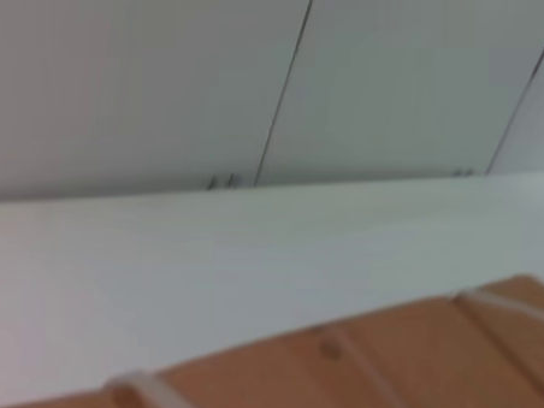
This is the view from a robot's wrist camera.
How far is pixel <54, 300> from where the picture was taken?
It's roughly 56.1cm from the lens.
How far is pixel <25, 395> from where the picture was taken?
It's roughly 46.8cm from the lens.
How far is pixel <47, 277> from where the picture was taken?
It's roughly 58.4cm from the lens.
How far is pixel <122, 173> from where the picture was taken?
It's roughly 73.3cm from the lens.
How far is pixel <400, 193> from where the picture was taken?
It's roughly 90.8cm from the lens.
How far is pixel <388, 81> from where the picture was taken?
It's roughly 84.2cm from the lens.
